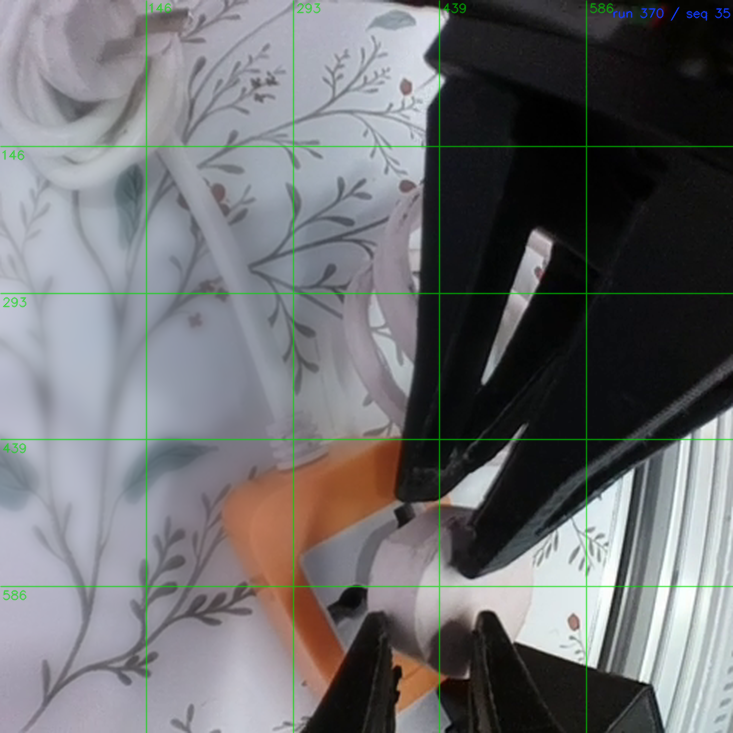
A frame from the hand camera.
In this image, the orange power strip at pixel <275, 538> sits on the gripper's left.
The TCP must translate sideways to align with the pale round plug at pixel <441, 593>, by 0.1 centimeters to the right.
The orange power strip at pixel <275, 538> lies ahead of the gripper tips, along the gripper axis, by 1.3 centimeters.
